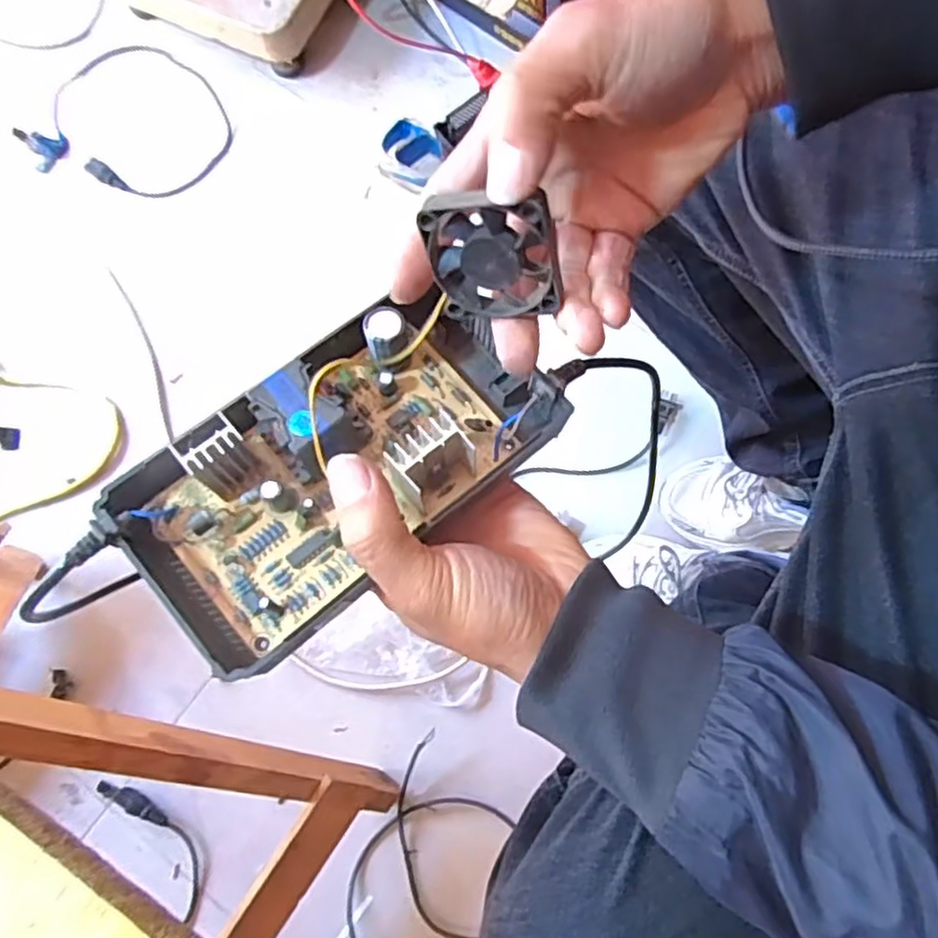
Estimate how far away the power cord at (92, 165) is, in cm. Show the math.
Endpoints: (11, 130), (233, 130)
Actual size ≈ 29.2 cm
Apparent size = 233 - 11 = 222 px
Focal length ≈ 700 px
Distance from the camera = focal length × actual size / apparent size = 700 × 29.2 / 222 = 92.1 cm
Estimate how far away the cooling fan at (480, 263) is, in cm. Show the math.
Endpoints: (425, 251), (557, 251)
Actual size ≈ 5.2 cm
Apparent size = 557 - 425 = 132 px
Distance from the camera = focal length × actual size / apparent size = 700 × 5.2 / 132 = 27.6 cm
